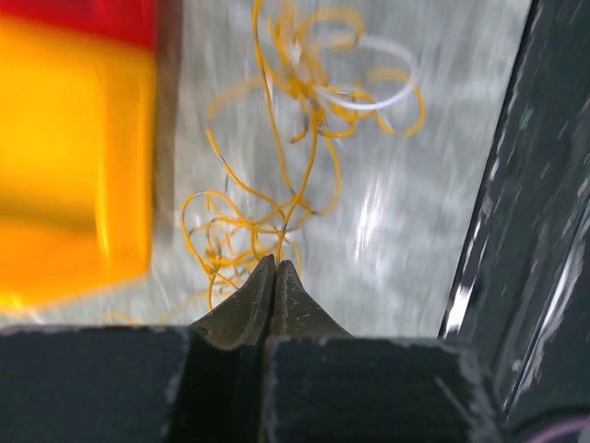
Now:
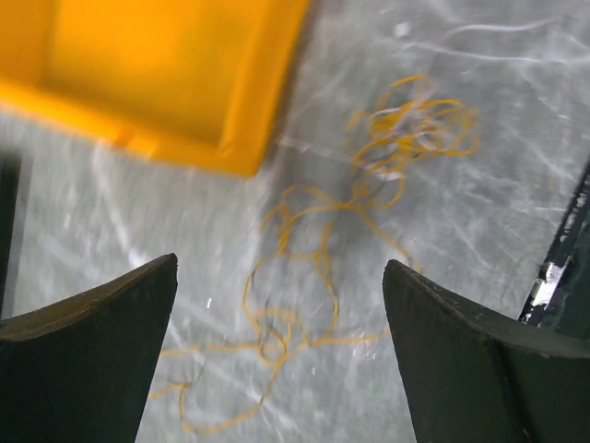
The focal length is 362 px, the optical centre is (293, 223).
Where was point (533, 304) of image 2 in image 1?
[446, 327]
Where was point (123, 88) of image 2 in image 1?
[2, 190]
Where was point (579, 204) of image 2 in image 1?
[476, 231]
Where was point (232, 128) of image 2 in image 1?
[109, 240]
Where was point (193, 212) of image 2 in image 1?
[109, 296]
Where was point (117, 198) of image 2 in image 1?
hidden
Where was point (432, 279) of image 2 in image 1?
[351, 319]
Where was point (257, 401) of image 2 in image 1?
out of view
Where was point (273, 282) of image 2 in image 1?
hidden
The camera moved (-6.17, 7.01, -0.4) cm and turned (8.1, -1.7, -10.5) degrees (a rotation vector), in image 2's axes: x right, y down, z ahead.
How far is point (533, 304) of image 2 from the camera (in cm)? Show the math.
In image 1: (446, 327)
Lens distortion: small
Without the rotation = (446, 327) rotated by (-8.1, 1.7, 10.5) degrees = (440, 416)
Parallax in y = 416 - 304 = 112 px
Pixels from centre = 416 - 223 = 193 px
Depth = (focal length · move down - pixels from centre · move ahead) / parallax = (362 · 7.01 - 193 · (-0.4)) / 112 = (2537.62 - (-77.2)) / 112 = 2614.82 / 112 = 23.3 cm
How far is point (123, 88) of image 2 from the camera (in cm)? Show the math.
In image 1: (2, 190)
Lens distortion: small
Without the rotation = (2, 190) rotated by (-8.1, 1.7, 10.5) degrees = (29, 191)
Parallax in y = 191 - 88 = 103 px
Pixels from centre = 191 - 223 = -32 px
Depth = (focal length · move down - pixels from centre · move ahead) / parallax = (362 · 7.01 - (-32) · (-0.4)) / 103 = (2537.62 - 12.8) / 103 = 2524.82 / 103 = 24.5 cm
